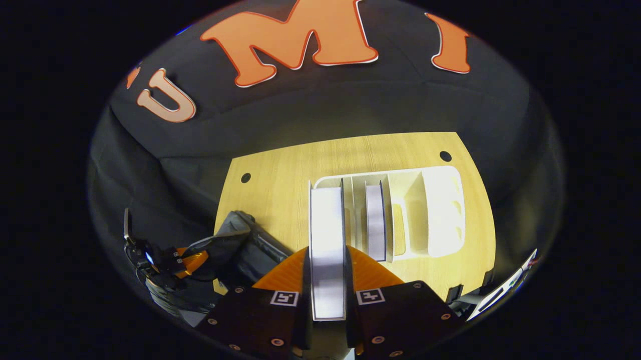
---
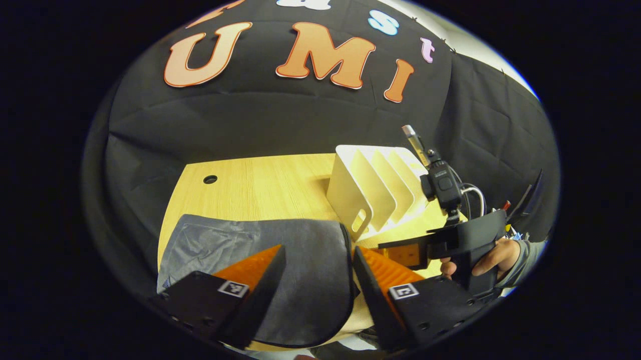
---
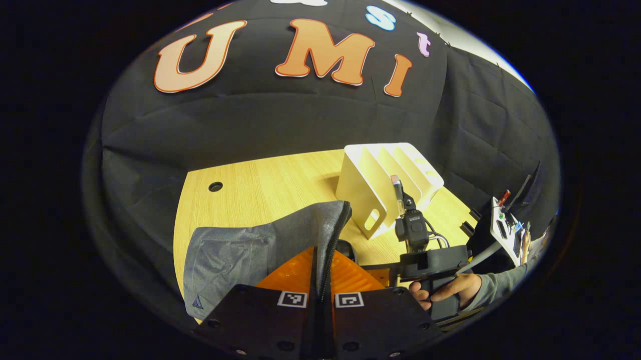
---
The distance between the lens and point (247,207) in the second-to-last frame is 44.0 cm.
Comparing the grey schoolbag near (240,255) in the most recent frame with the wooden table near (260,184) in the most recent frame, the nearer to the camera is the grey schoolbag.
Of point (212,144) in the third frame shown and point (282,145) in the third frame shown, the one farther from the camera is point (282,145) in the third frame shown.
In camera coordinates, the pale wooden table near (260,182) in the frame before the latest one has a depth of 54.4 cm.
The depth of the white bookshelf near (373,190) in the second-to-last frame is 42.8 cm.
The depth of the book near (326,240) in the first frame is 13.7 cm.
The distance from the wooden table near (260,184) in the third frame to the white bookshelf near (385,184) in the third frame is 41.0 cm.
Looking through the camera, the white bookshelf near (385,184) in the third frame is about 42.2 cm away.
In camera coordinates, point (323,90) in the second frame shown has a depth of 52.8 cm.
